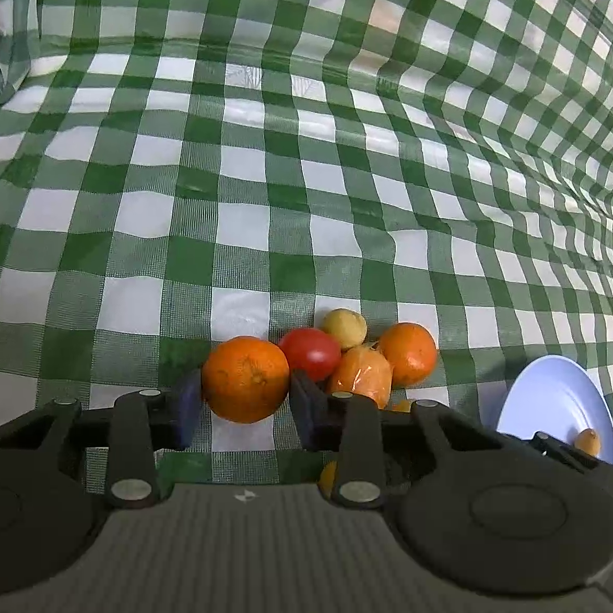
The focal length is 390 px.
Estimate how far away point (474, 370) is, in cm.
23.2
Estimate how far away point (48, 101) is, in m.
0.253
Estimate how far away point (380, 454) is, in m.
0.070
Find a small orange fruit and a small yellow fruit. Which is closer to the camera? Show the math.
Small orange fruit: at (245, 378), depth ≈ 13.8 cm
Small yellow fruit: at (343, 324), depth ≈ 20.5 cm
Comparison: 13.8 < 20.5
Closer to the camera: small orange fruit
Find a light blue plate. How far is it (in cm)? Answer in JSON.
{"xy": [552, 397], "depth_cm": 23.0}
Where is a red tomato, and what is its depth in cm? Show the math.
Pixel: (311, 350)
Edge pixels: (282, 338), (336, 365)
Apparent span = √((336 - 282)² + (365 - 338)²) = 60 px
Physical span ≈ 3.2 cm
Distance = focal length × physical span / apparent span = 390 × 3.2 / 60 = 20.8 cm
